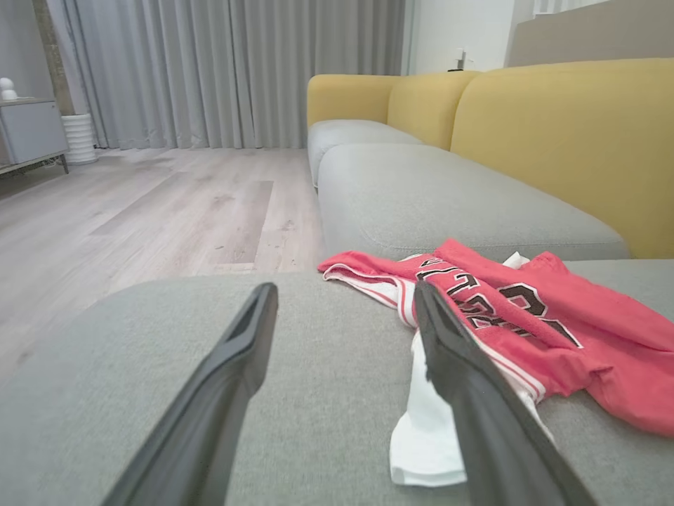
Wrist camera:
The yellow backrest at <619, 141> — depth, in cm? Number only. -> 72.5
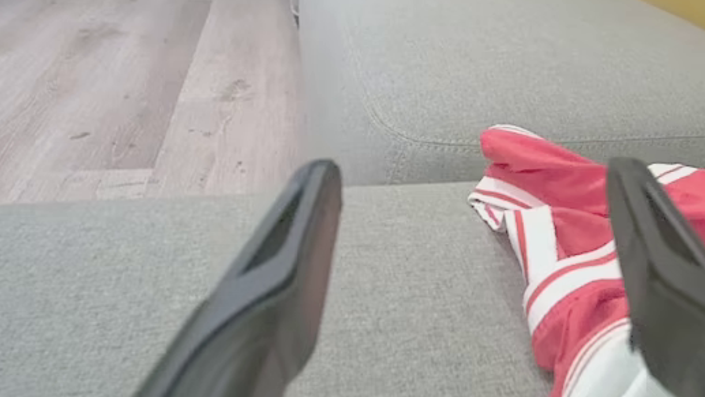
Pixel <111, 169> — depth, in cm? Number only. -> 120.8
